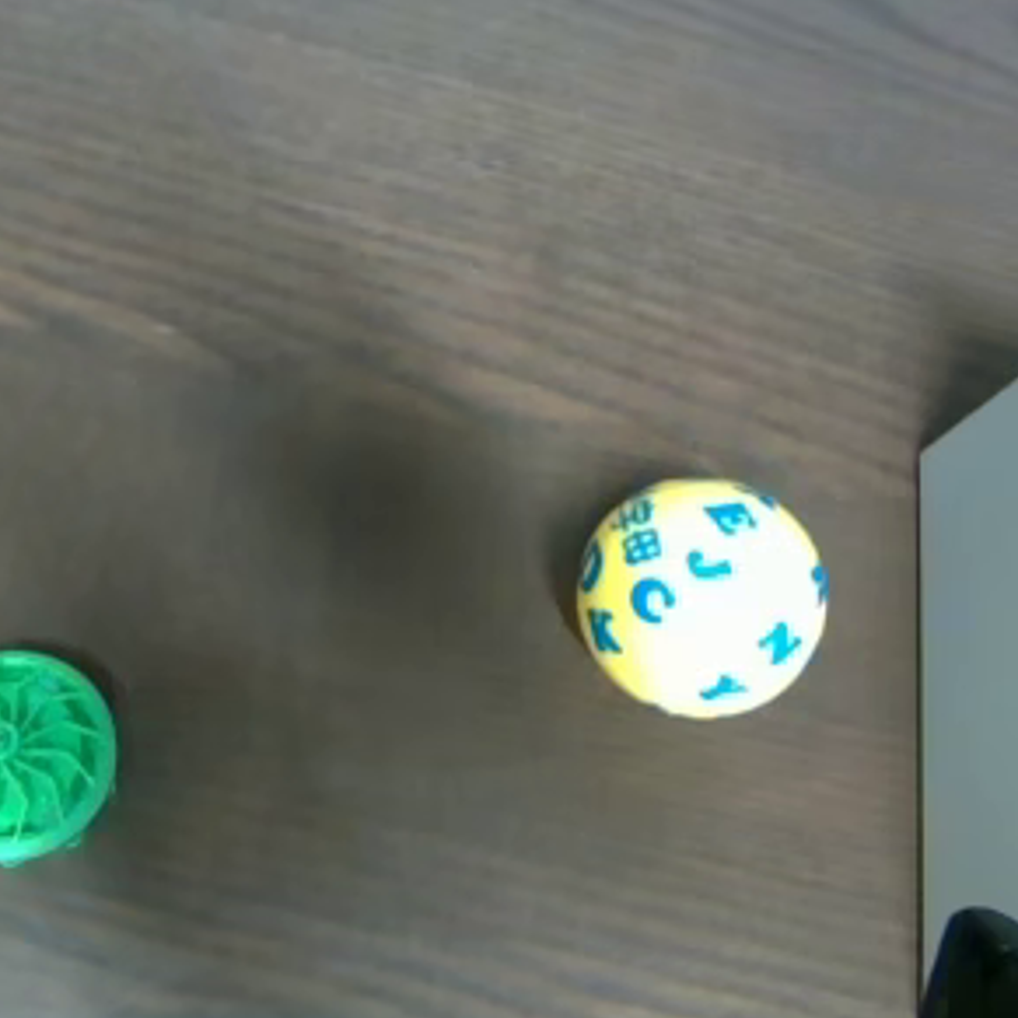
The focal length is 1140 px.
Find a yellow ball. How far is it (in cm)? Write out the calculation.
Location: (697, 571)
Edges: (578, 598), (827, 598)
Size in the image = 827 - 578 = 249 px
Real size ~ 6.3 cm
Depth = focal length * real size / size in the image = 1140 * 6.3 / 249 = 28.8 cm
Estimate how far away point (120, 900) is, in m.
0.293
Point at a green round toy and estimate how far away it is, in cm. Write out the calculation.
Location: (5, 760)
Edges: (6, 652), (6, 865)
Size in the image = 865 - 652 = 213 px
Real size ~ 5.2 cm
Depth = focal length * real size / size in the image = 1140 * 5.2 / 213 = 27.8 cm
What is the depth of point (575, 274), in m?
0.389
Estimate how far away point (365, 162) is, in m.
0.392
